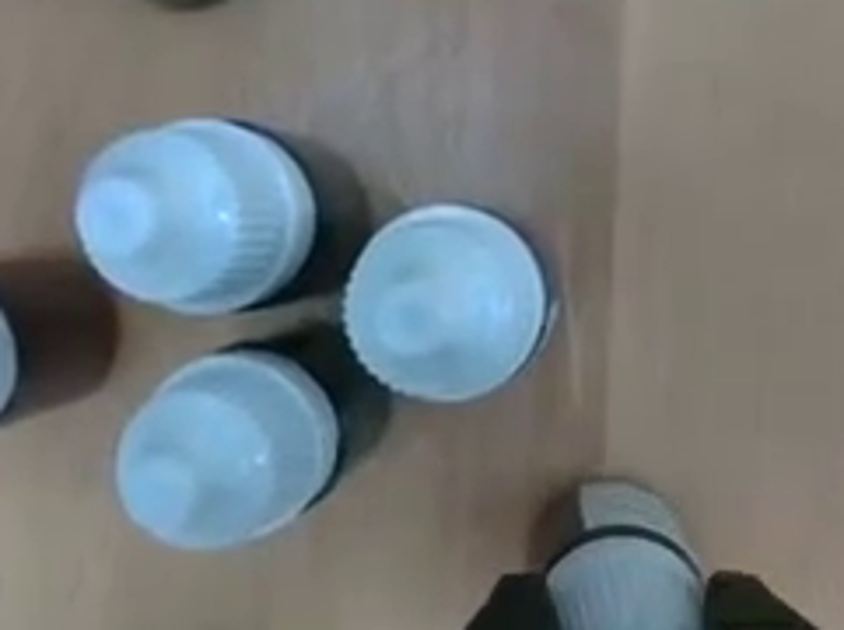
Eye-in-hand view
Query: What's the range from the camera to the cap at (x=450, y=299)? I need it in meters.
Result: Relative to the camera, the cap at (x=450, y=299) sits at a depth of 0.096 meters.
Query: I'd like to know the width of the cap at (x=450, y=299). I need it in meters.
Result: A grasp on the cap at (x=450, y=299) requires a jaw opening of about 0.017 meters.
